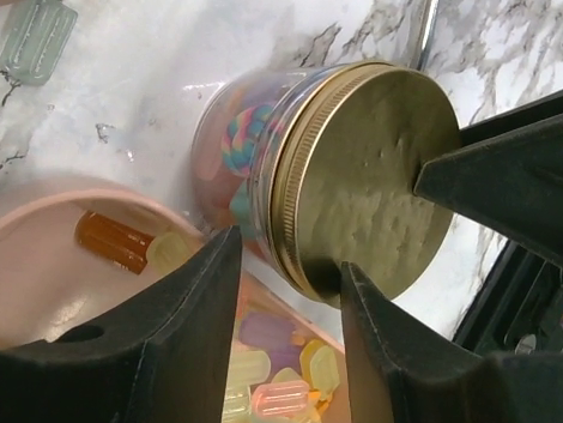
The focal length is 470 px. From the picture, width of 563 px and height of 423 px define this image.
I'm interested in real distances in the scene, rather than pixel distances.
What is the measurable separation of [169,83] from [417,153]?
9.4 cm

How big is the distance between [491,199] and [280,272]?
0.07 m

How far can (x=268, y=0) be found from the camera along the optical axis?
19.1 cm

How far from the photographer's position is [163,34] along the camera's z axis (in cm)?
17.2

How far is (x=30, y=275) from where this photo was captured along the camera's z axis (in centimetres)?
15.9

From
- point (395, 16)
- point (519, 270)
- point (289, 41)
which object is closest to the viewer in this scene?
point (289, 41)

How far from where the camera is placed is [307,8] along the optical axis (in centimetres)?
20.1

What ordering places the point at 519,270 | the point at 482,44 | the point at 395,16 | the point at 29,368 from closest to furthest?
the point at 29,368, the point at 395,16, the point at 482,44, the point at 519,270

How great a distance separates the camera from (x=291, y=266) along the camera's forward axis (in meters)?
0.14

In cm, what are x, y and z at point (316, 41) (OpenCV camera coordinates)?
(1.6, -7.6, 20.7)

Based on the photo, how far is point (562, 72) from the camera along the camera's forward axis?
325 mm

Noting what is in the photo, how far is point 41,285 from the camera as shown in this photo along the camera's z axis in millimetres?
162

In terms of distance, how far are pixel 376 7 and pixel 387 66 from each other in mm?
92

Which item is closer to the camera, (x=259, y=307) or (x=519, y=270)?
(x=259, y=307)

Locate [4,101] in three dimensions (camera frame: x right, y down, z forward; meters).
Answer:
(-0.086, -0.034, 0.150)

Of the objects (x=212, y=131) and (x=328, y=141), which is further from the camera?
(x=212, y=131)

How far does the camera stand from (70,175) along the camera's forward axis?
16.5cm

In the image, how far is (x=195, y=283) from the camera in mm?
105

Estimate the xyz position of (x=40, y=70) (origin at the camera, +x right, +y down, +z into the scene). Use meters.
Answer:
(-0.076, -0.045, 0.152)

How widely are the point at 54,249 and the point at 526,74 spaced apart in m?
0.30

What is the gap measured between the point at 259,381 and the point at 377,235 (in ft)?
0.33

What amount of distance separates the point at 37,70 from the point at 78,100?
1.5 centimetres

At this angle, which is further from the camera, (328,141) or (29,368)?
(328,141)
